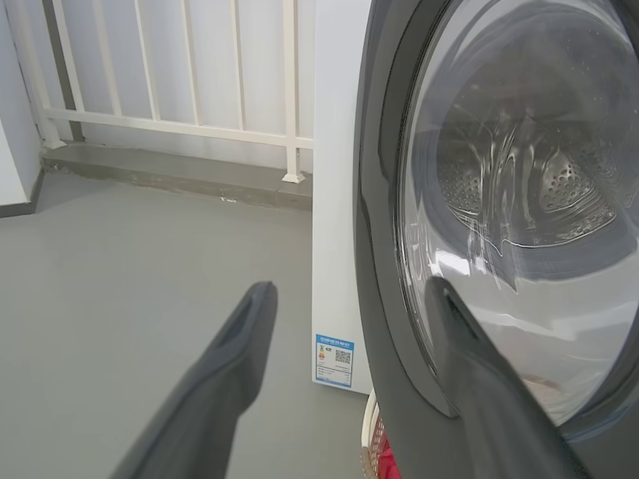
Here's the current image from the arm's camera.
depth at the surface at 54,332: 79.4 cm
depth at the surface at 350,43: 39.1 cm
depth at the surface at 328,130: 44.4 cm
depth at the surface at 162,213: 124.5 cm
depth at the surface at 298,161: 126.0 cm
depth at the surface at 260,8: 107.3 cm
